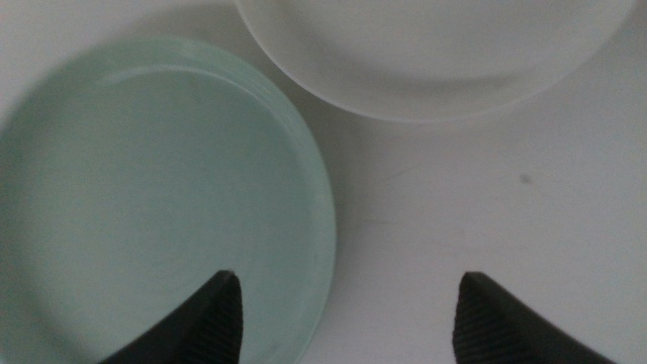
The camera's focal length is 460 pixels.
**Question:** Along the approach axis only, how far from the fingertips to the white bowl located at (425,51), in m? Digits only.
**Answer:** 0.117

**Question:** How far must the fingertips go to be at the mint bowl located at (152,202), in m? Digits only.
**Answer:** 0.152

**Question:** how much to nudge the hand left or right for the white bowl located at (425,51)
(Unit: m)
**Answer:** right by 0.039

